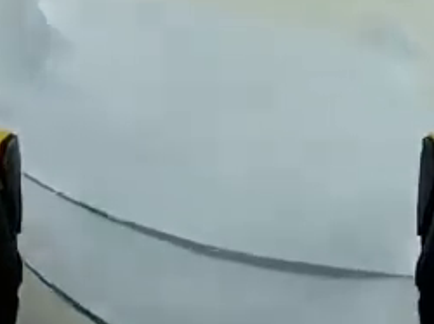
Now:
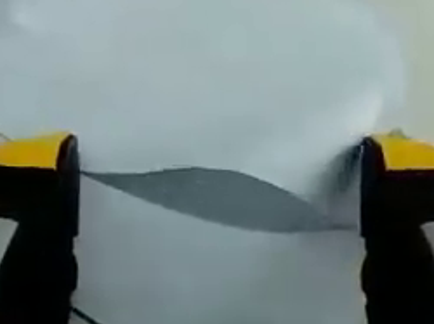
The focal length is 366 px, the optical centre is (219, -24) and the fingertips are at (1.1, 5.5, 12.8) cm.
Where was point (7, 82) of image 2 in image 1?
[56, 135]
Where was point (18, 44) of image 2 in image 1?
[63, 96]
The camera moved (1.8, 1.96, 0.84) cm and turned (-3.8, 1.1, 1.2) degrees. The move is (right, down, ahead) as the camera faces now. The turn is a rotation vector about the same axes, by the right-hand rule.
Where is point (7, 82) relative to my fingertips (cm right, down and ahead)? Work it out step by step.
Match in image 1: (56, 135)
Lens distortion: too large to triangulate
Estimated depth ≈ 14.9 cm
Right of the camera ≈ -10.1 cm
Down from the camera ≈ 5.1 cm
Offset = (right, down, depth) − fingertips = (-10.1, 5.1, 14.9) − (1.1, 5.5, 12.8) = (-11.2, -0.4, 2.1) cm
Between the fingers? no
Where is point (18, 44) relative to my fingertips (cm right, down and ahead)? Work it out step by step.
Match in image 1: (63, 96)
Lens distortion: too large to triangulate
Estimated depth ≈ 17.7 cm
Right of the camera ≈ -11.0 cm
Down from the camera ≈ 3.7 cm
Offset = (right, down, depth) − fingertips = (-11.0, 3.7, 17.7) − (1.1, 5.5, 12.8) = (-12.1, -1.8, 4.9) cm
Between the fingers? no
